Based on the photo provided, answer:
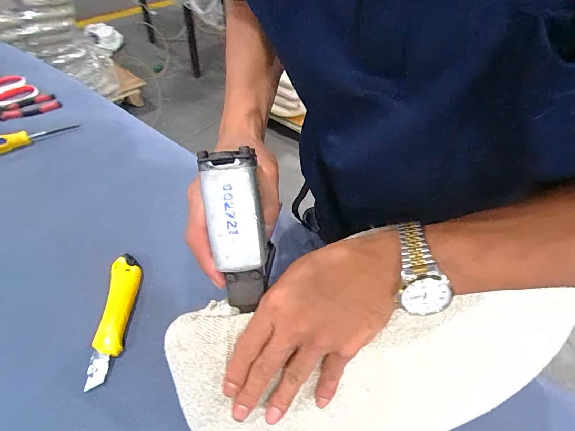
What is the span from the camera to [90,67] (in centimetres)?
160.4

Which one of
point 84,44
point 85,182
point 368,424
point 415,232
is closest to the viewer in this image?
point 415,232

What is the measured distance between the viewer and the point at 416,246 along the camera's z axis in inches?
9.13

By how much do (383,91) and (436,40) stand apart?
0.139 ft

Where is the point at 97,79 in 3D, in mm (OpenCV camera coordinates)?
(-888, -640, 1651)

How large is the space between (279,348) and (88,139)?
25.30 inches

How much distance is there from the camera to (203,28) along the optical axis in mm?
2110

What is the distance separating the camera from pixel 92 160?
2.287 feet

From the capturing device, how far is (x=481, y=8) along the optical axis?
14.8 cm

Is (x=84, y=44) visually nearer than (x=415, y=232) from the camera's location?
No

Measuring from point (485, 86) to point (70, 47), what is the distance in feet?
6.08

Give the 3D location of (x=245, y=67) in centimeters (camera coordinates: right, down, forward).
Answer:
(-4.2, -15.2, 35.7)

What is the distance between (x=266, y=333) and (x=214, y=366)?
0.06 meters

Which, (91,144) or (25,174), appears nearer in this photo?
(25,174)

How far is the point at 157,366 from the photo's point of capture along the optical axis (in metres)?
0.67

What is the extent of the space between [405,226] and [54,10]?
5.902ft

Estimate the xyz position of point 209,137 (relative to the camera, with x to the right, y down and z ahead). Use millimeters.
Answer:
(-482, -483, 2169)

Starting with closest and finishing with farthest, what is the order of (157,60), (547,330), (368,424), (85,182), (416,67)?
(416,67)
(368,424)
(547,330)
(85,182)
(157,60)

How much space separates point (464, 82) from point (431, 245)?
0.350 feet

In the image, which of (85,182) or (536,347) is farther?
(85,182)

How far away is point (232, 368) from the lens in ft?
0.89

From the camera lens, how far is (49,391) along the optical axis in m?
0.74

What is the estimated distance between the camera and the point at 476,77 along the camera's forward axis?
0.543 feet
